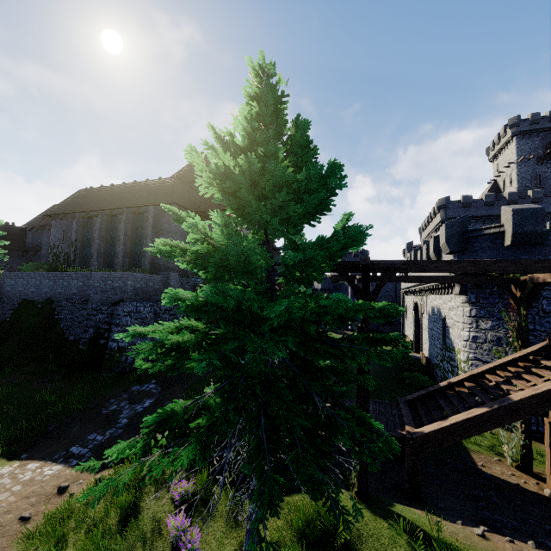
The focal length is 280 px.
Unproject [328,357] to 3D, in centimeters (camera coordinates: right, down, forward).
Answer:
(103, 159, 534)

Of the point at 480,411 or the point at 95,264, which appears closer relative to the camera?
the point at 480,411

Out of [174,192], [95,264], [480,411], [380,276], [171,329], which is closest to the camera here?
[171,329]

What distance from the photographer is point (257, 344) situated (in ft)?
12.5

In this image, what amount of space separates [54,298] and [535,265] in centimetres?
2613

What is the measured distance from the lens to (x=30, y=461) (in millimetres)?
9977

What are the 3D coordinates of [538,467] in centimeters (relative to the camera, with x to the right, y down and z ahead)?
(1089, 797, 1141)

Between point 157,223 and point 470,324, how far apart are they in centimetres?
2375

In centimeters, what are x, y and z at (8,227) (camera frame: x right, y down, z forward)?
(-3172, -567, 3269)

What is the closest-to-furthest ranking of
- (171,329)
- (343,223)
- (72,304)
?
1. (171,329)
2. (343,223)
3. (72,304)

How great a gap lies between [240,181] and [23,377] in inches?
772

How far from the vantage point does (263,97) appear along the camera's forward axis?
5383 millimetres

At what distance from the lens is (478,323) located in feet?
52.8

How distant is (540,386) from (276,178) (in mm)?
9351

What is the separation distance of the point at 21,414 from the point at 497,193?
2848 inches

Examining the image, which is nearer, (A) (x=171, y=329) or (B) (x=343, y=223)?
(A) (x=171, y=329)

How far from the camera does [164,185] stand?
24.5m

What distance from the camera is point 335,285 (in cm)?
6078

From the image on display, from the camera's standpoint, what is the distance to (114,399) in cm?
1330

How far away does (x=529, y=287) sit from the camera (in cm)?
1088

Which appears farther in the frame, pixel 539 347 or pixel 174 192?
pixel 174 192

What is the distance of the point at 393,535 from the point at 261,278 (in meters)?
6.61

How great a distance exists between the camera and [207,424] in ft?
11.9
